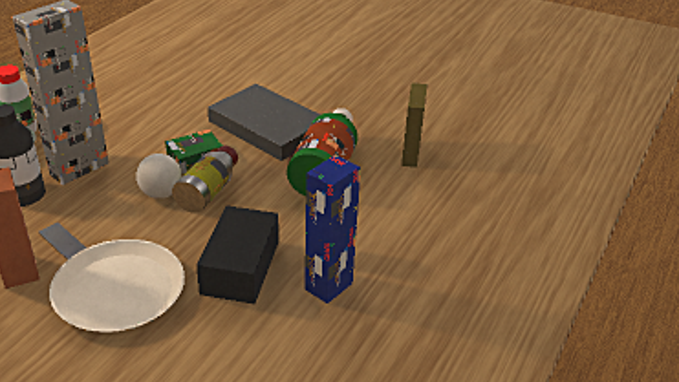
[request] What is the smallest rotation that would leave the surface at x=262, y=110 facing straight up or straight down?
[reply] approx. 0°
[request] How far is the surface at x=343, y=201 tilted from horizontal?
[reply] approx. 90°
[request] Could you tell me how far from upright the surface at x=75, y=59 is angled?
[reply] approx. 0°
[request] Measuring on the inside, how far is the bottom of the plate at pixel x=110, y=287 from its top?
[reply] approx. 11 mm
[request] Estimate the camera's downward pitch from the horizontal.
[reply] approx. 37°
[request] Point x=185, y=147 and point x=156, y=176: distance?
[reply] approx. 98 mm
